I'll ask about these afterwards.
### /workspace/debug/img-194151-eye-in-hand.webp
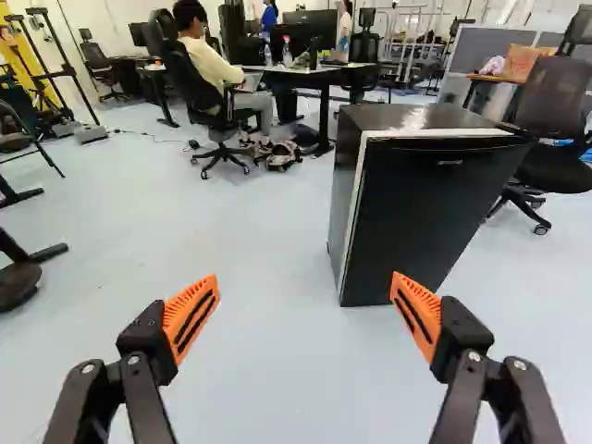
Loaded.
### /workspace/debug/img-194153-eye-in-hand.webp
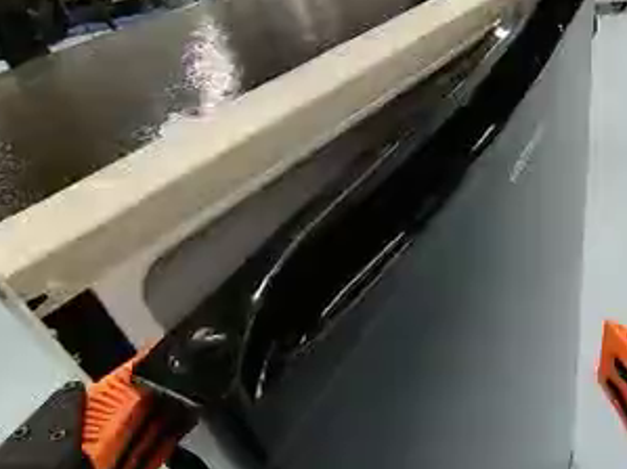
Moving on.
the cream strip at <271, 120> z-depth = 25cm
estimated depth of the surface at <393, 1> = 39cm
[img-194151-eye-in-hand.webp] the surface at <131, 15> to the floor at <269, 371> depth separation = 363cm
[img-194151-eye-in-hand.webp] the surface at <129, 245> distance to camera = 140cm
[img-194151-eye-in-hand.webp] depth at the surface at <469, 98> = 274cm
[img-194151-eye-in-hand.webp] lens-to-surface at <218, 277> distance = 120cm
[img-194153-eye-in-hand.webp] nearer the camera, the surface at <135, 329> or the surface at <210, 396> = the surface at <210, 396>
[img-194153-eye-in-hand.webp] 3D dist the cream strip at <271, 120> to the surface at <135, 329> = 11cm
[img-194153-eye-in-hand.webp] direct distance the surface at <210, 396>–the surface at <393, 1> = 35cm
